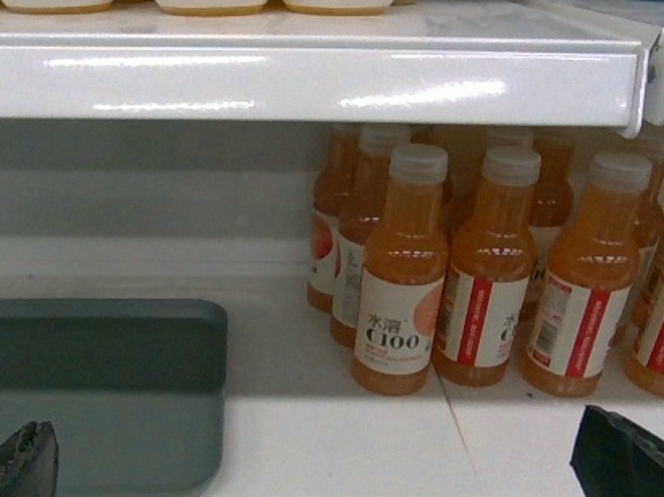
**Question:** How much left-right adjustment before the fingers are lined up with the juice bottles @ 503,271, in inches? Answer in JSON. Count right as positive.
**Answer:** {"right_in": 6.7}

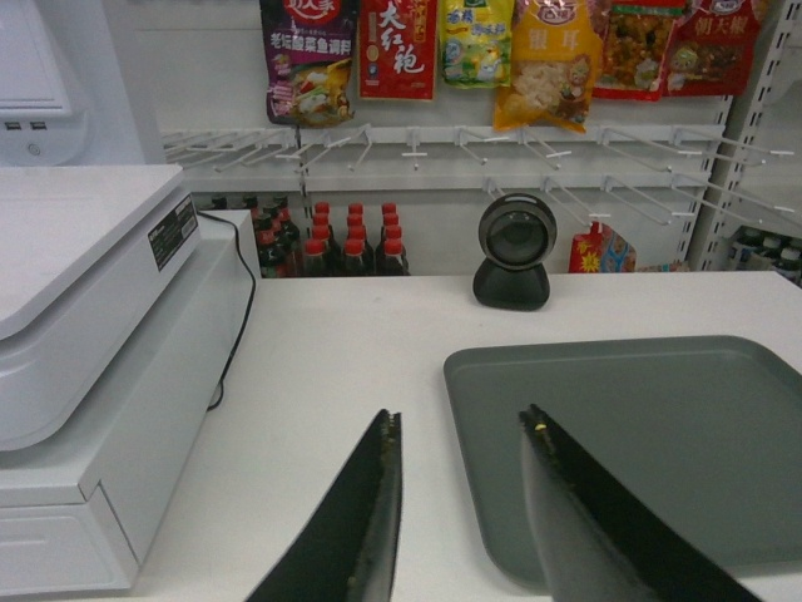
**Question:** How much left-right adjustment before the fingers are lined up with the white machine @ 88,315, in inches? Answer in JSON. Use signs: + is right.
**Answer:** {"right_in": -7.7}

